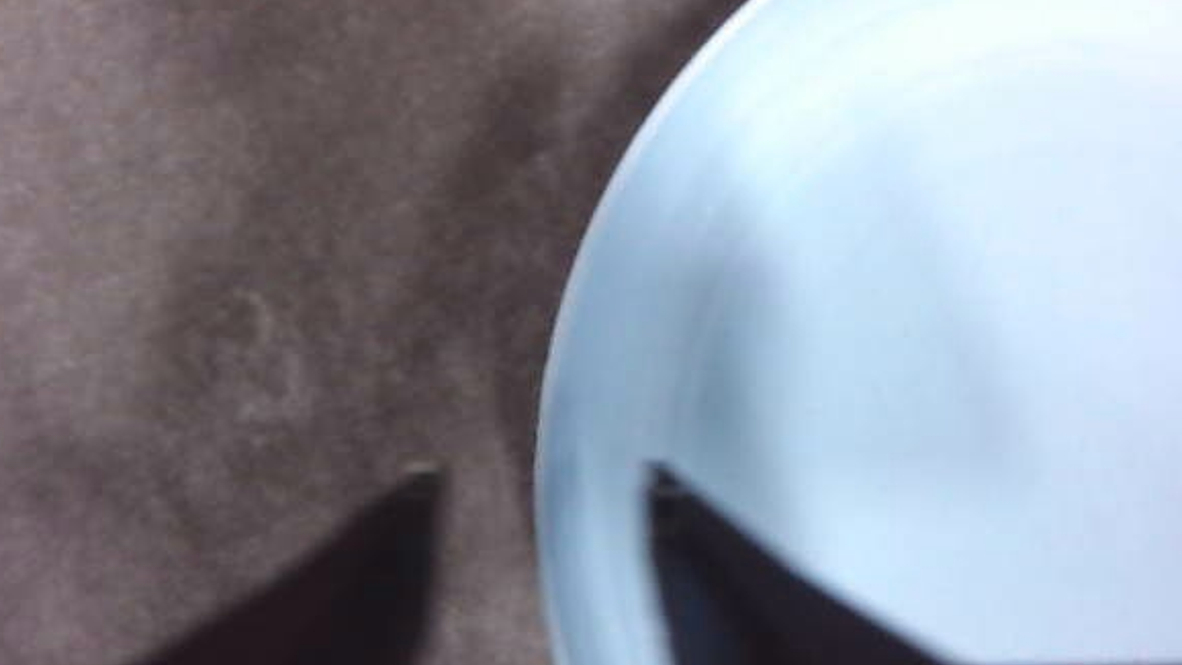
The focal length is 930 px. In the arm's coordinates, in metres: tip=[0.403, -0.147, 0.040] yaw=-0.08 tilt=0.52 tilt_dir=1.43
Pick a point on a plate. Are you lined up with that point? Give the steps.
Plate: at (876, 293)
Going straight down, the gripper lands at: (541, 492)
Offset right in the picture: about 0.060 m
Offset up in the picture: about 0.033 m
Picture right, in the arm's axes = (cos(yaw), sin(yaw)) = (cos(-0.08), sin(-0.08)) = (0.997, -0.080)
Picture up, in the arm's axes = (-sin(yaw), cos(yaw)) = (0.080, 0.997)
Move = offset right * picture right + offset up * picture up = 0.060 * (0.997, -0.080) + 0.033 * (0.080, 0.997) = (0.062, 0.028) m
Target = tip + move = (0.403, -0.147) + (0.062, 0.028) = (0.465, -0.119) m
Distance to move = sqrt(0.062^2 + 0.028^2) = 0.068 m
Lined up (within 0.02 m)? 0.068 >= 0.02, so no
